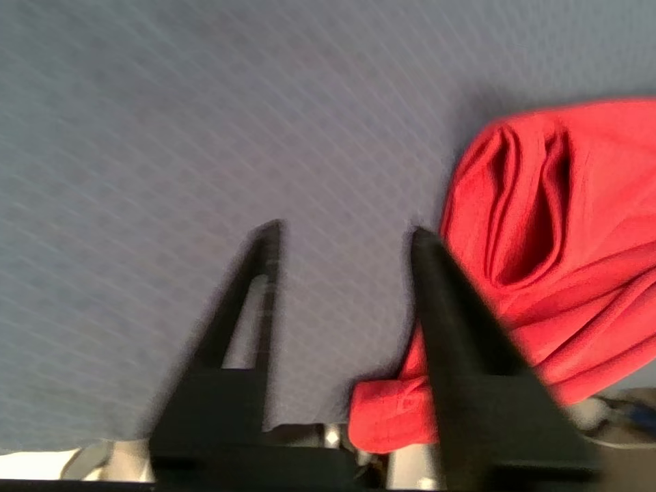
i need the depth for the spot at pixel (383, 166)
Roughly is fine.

Depth: 19cm.

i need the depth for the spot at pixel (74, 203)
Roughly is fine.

Depth: 16cm.

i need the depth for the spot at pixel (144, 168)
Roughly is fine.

Depth: 17cm.

